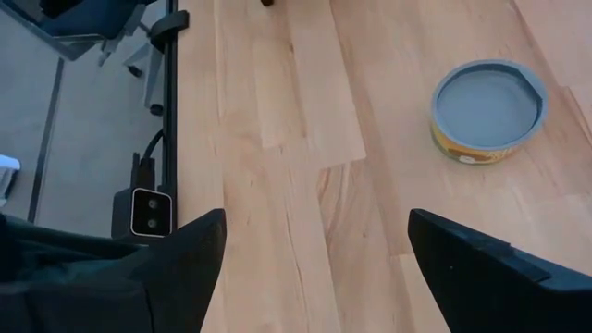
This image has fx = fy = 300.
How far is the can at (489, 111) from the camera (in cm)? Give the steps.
Physical span ≈ 6.8 cm
Endpoints: (489, 60), (489, 163)
Apparent span = 163 - 60 = 103 px
Distance from the camera = focal length · physical span / apparent span = 300 · 6.8 / 103 = 19.8 cm
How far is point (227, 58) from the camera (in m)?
0.34
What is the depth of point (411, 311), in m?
0.20
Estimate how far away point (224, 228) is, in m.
0.10
